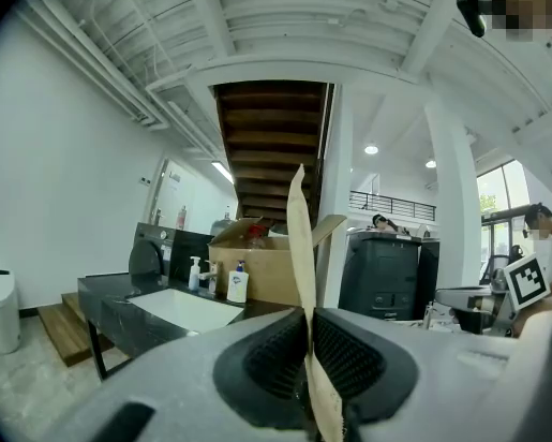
[request] Could you tell me how far apart the point at (x=360, y=187) and the point at (x=359, y=250) really are?
[reply] It's about 18.9 feet.
[request] For the log: distance between the point at (x=277, y=167) and the point at (x=407, y=178)?
[reply] Somewhere around 19.1 feet.
[request] Using depth, how far is the point at (x=385, y=88) from the point at (x=243, y=185)?
[reply] The distance is about 7.4 feet.
[request] farther from camera: the point at (x=360, y=187) than the point at (x=277, y=167)?
[reply] yes
[request] Has the point at (x=385, y=88) got more than 1.4 feet of space between it and the camera?
[reply] yes
[request] Is the point at (x=359, y=250) farther from the camera than the point at (x=213, y=117), or is it the other way around?
[reply] It would be the point at (x=213, y=117).
[request] Which is more close to camera, the point at (x=407, y=178) or the point at (x=243, y=185)?
[reply] Closer: the point at (x=243, y=185)
